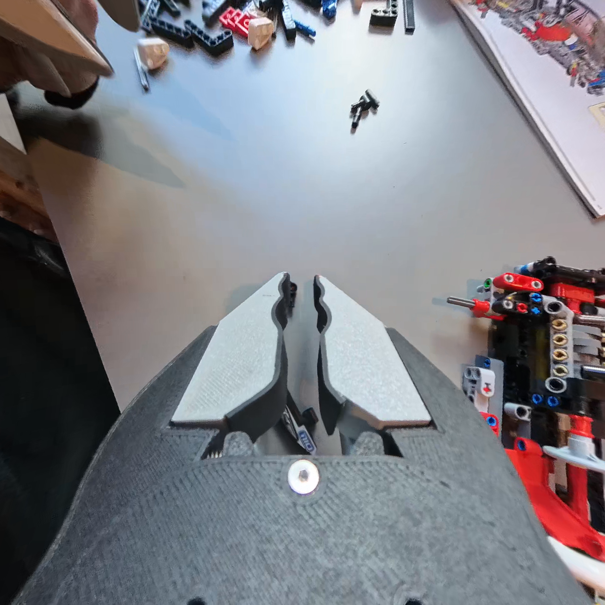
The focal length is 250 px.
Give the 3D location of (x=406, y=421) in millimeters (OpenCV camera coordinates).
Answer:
(26, 30, 64)

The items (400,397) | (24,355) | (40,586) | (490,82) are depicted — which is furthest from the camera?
(490,82)

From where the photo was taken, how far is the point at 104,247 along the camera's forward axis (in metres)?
0.18

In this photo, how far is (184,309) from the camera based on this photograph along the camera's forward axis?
16.9 centimetres

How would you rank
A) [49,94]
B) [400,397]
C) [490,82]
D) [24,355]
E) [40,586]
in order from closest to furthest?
[40,586], [400,397], [24,355], [49,94], [490,82]

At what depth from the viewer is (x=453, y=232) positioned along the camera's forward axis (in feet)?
0.61

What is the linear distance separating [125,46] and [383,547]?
354mm

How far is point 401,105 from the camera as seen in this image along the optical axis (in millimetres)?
210

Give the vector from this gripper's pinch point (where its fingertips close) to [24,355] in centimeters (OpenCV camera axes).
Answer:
(-17.0, 4.7, 0.3)

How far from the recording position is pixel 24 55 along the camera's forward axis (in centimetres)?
13.6

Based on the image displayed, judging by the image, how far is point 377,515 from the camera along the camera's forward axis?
0.04 m

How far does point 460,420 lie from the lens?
6.5 centimetres

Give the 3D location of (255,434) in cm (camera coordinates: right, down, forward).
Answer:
(-1.3, 3.7, 7.2)

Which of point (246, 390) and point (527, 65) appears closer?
point (246, 390)

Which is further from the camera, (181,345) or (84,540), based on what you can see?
(181,345)

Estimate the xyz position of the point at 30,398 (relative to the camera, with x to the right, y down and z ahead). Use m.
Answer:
(-0.163, 0.057, 0.152)

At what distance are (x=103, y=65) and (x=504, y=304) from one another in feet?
0.70

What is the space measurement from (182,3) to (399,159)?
0.802 ft

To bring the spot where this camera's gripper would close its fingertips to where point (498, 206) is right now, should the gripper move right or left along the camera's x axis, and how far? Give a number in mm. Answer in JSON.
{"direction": "right", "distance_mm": 147}

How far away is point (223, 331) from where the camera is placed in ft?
0.30

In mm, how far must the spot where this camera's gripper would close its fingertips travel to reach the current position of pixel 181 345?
89

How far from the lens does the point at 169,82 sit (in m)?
0.21

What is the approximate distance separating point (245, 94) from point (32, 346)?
239 millimetres

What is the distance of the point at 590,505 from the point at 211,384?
214 millimetres

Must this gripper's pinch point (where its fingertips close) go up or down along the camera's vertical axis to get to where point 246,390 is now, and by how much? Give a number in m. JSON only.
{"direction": "down", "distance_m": 0.039}

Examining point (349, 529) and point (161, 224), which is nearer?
point (349, 529)

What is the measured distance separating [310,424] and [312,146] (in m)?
0.20
